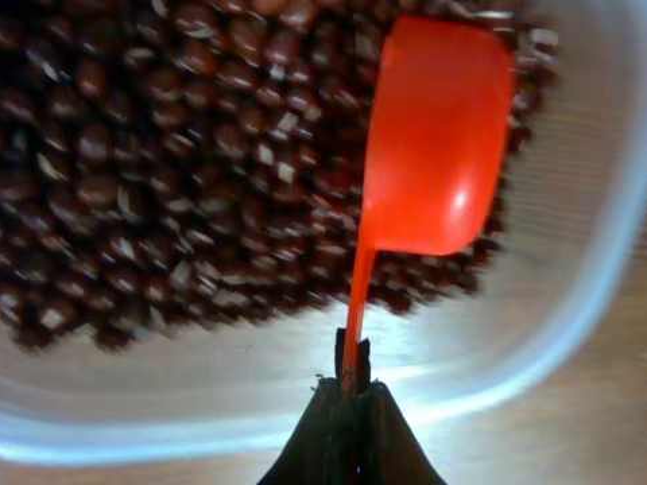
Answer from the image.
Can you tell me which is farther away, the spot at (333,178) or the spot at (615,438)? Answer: the spot at (615,438)
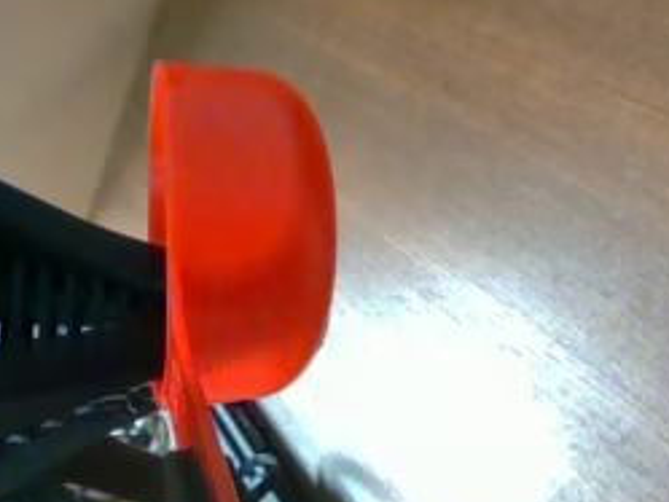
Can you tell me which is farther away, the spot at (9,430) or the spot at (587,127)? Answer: the spot at (587,127)
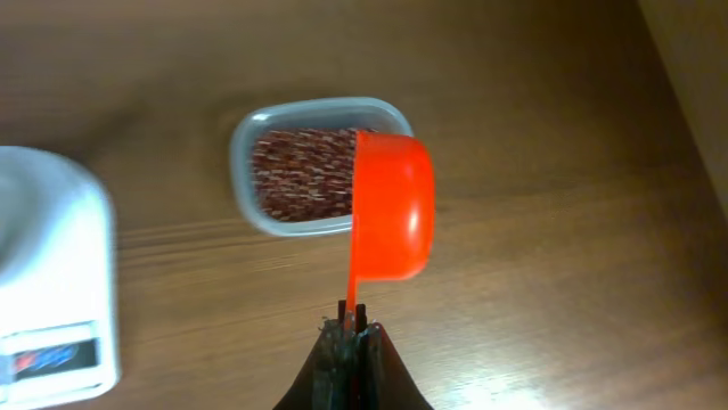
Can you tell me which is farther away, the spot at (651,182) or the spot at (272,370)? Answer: the spot at (651,182)
